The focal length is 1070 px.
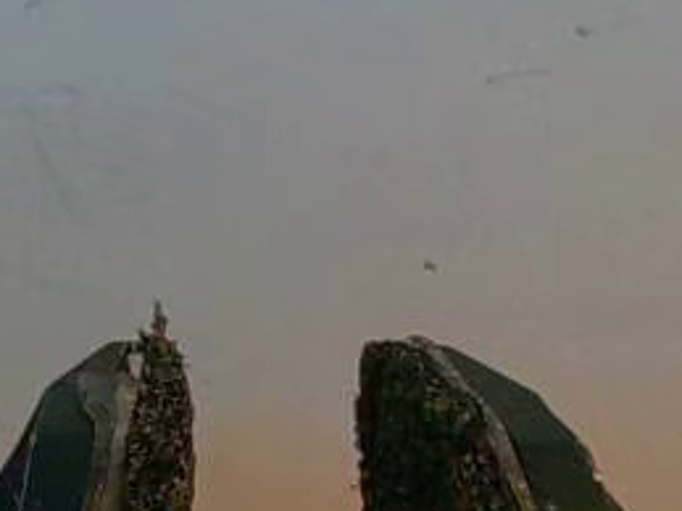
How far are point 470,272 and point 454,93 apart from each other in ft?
0.08

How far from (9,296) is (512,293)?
0.229 feet

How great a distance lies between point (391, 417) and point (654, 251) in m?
0.06

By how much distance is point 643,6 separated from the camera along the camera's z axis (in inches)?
5.39

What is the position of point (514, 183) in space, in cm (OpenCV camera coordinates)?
(2.2, -0.9, 14.4)

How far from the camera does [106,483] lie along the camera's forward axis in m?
0.08

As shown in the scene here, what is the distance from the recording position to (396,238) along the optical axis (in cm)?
14.5

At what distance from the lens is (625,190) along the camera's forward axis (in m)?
0.14

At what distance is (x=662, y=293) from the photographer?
15.0 cm

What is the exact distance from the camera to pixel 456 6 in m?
0.14

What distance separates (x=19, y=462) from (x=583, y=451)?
0.142 feet

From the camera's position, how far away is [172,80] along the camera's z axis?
0.14 metres

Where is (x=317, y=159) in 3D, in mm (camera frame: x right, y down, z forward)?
(-3, -13, 141)

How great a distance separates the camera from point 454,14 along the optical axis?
0.446 ft

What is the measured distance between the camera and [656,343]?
152 millimetres

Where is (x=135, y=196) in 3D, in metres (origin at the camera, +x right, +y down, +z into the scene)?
(-0.028, -0.008, 0.142)
